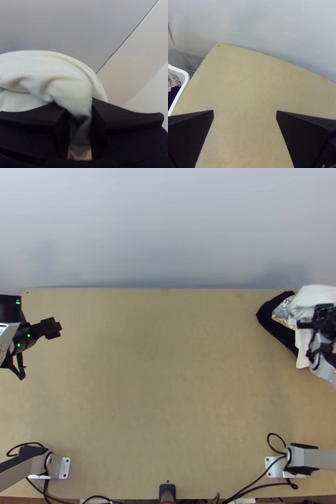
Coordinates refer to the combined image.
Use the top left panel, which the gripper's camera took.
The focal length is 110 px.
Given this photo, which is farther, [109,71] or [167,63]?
[167,63]

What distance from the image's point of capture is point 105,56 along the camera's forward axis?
548mm

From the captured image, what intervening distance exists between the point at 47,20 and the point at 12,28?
0.418 feet

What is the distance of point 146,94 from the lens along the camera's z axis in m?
1.217

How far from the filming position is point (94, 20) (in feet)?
1.209

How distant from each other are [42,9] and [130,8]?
390 mm

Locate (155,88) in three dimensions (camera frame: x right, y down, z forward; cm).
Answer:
(90.9, 8.8, 113.9)

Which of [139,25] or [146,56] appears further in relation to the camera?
[146,56]

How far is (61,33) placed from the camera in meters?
0.359

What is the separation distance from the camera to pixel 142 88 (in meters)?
1.264

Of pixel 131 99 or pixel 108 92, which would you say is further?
pixel 131 99

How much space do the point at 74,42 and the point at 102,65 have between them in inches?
9.41

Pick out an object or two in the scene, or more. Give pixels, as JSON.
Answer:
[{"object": "white t-shirt", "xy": [33, 70]}]

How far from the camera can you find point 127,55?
62.1cm

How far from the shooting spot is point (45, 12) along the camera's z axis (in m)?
0.277

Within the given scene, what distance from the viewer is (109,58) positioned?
0.578 metres

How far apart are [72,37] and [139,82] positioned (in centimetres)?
95.1

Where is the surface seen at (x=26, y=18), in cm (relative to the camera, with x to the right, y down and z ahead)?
(-18.8, -20.8, 26.0)
